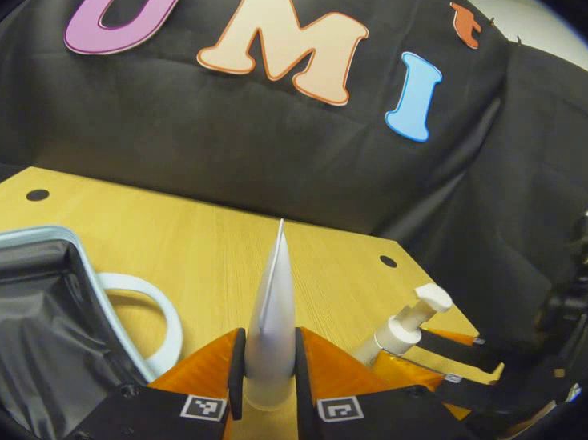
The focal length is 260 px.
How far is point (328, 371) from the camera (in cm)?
9.1
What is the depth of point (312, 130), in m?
0.502
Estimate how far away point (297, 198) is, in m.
0.597
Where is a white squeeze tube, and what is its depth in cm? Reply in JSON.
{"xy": [269, 358], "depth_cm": 10.1}
